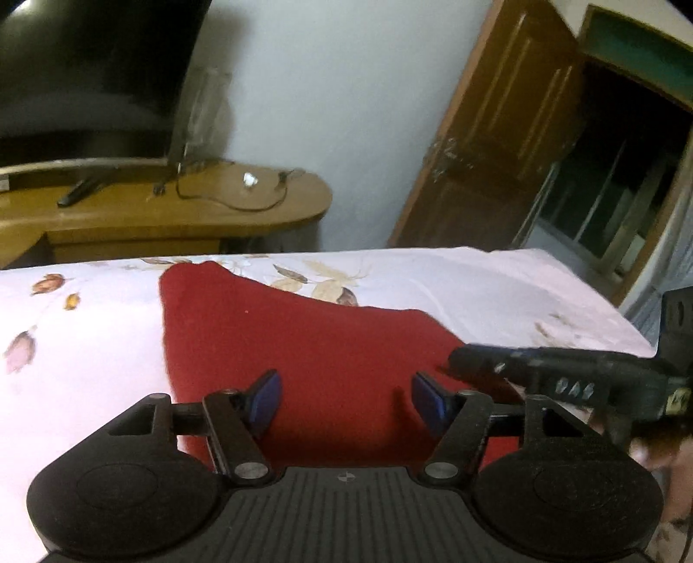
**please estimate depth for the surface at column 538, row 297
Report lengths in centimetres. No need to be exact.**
Approx. 59 centimetres

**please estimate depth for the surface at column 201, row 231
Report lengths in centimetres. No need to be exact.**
Approx. 56 centimetres

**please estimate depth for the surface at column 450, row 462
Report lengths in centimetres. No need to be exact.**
Approx. 6 centimetres

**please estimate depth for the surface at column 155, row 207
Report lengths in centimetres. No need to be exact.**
Approx. 54 centimetres

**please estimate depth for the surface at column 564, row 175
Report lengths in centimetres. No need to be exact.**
Approx. 268 centimetres

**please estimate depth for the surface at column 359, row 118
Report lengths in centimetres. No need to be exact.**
Approx. 102 centimetres

